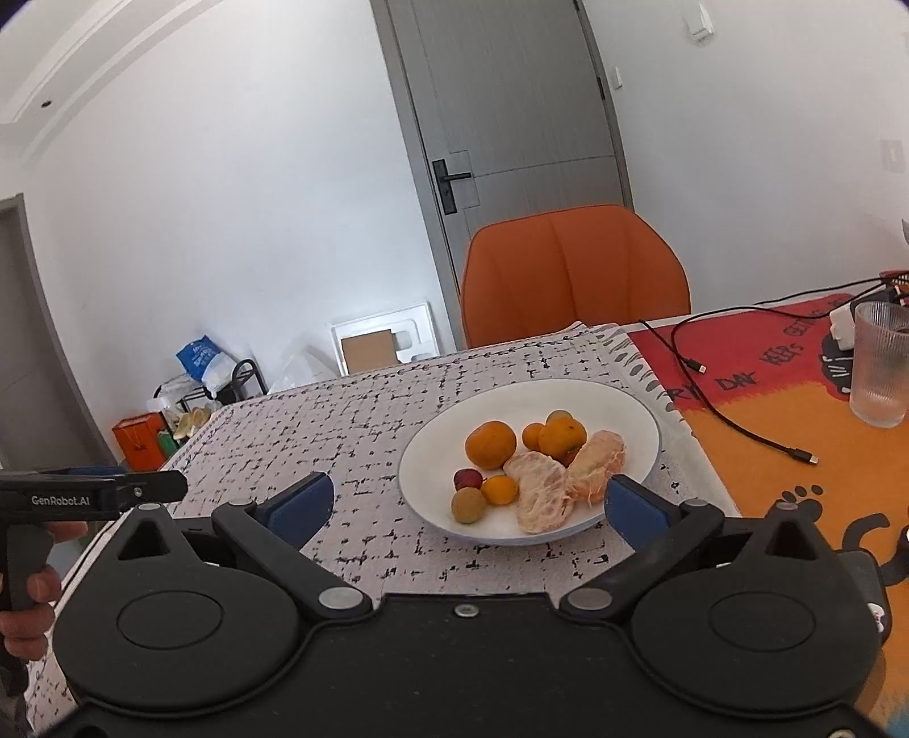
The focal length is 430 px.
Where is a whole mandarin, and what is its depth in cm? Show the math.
Location: (490, 444)
Opposite edges: (475, 429), (506, 460)
Apparent span = √((506 − 475)² + (460 − 429)²) = 44 px
Actual span ≈ 3.7 cm
Depth = focal length × actual span / apparent span = 430 × 3.7 / 44 = 36.2 cm
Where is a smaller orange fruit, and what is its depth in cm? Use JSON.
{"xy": [533, 435], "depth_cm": 35.6}
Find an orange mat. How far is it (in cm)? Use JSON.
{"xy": [807, 409], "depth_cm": 31.6}
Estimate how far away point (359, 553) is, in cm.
30.2
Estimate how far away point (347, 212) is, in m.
1.679
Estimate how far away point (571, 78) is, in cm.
141.6
